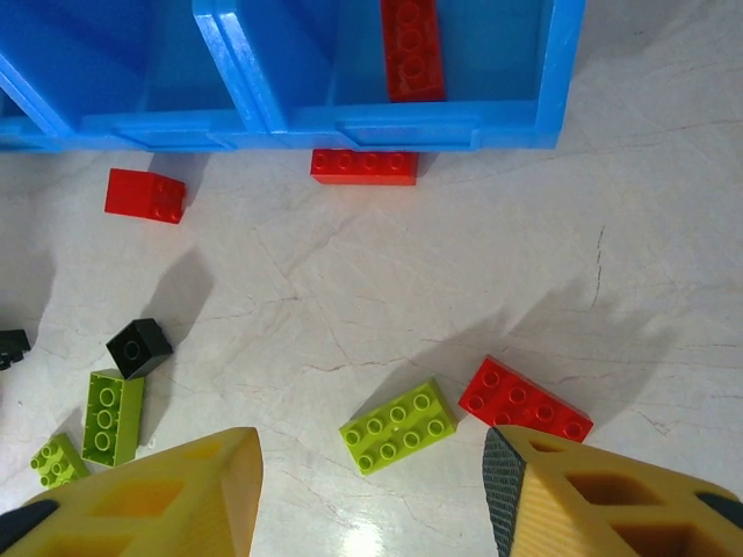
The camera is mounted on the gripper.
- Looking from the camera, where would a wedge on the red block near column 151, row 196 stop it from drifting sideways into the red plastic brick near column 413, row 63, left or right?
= right
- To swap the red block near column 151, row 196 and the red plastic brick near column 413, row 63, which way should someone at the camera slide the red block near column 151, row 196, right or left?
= right
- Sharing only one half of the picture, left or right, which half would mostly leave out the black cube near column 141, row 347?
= right
